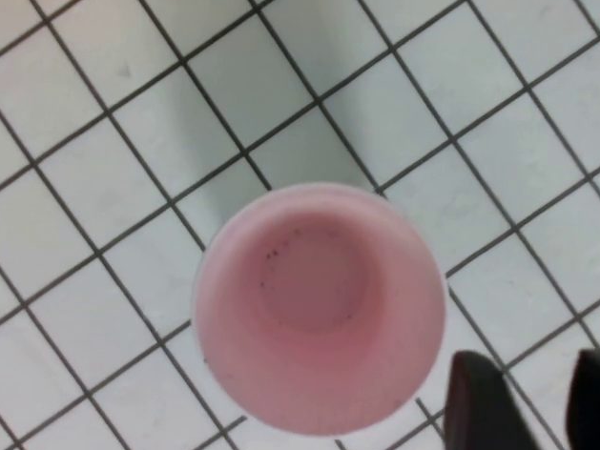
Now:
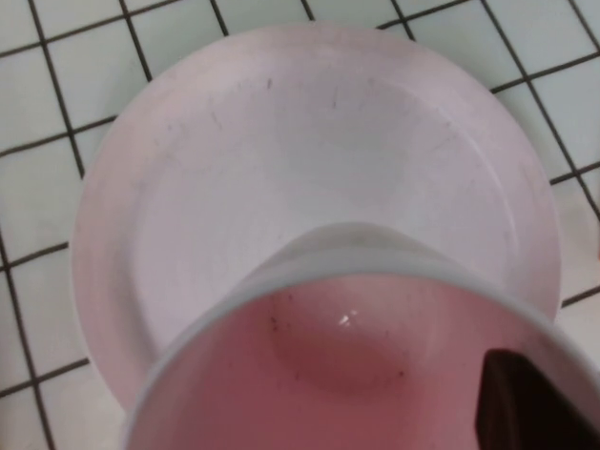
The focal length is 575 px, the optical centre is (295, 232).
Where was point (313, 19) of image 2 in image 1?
out of view
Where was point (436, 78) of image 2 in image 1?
out of view
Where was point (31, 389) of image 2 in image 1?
out of view
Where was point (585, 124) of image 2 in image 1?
out of view
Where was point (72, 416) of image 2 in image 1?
out of view
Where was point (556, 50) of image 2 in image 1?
out of view
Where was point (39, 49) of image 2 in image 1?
out of view
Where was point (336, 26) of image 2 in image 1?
out of view
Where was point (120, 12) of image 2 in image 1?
out of view
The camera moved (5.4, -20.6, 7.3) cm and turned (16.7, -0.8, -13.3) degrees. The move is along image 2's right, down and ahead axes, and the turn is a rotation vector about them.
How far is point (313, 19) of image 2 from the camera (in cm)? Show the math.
In image 1: out of view, so can't triangulate
Depth by eye ≈ 32.2 cm
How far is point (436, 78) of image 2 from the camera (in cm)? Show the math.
In image 1: out of view, so can't triangulate
Depth by eye ≈ 29.9 cm
